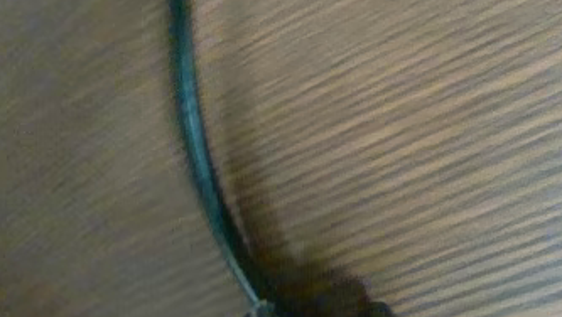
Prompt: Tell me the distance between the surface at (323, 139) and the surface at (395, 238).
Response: Just about 2.3 centimeters.

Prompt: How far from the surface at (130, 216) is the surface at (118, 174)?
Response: About 0.9 centimeters apart.

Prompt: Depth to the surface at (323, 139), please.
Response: Approximately 10.4 centimeters.

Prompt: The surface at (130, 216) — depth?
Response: 11.5 centimeters.

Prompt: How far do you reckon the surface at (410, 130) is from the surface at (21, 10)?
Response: roughly 8.8 centimeters

